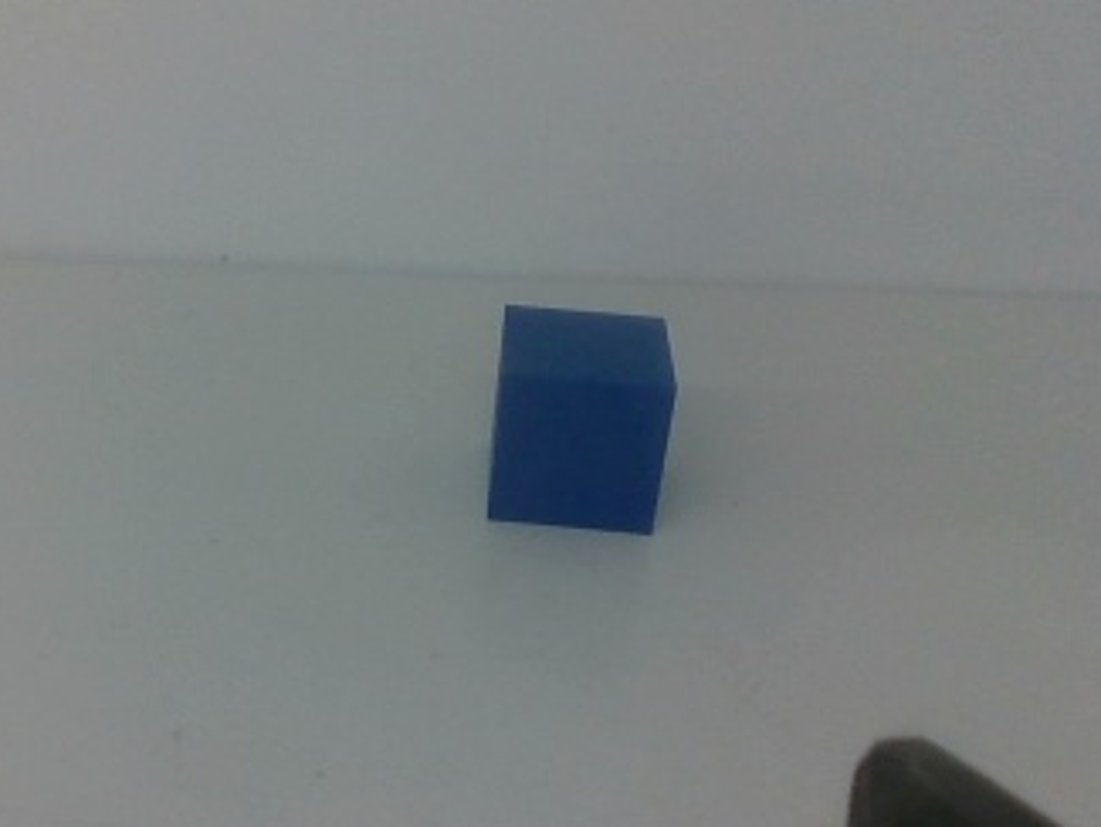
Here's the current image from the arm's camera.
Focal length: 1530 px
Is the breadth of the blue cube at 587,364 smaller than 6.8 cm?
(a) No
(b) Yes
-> (b) Yes
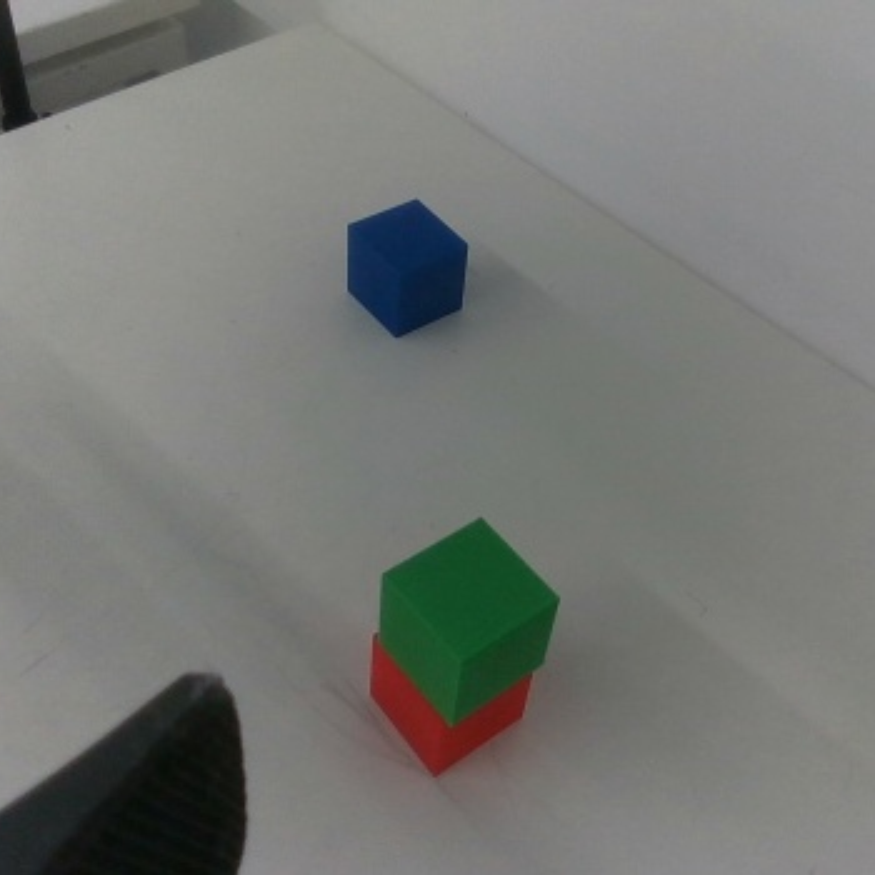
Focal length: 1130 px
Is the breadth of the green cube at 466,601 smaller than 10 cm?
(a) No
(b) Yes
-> (b) Yes
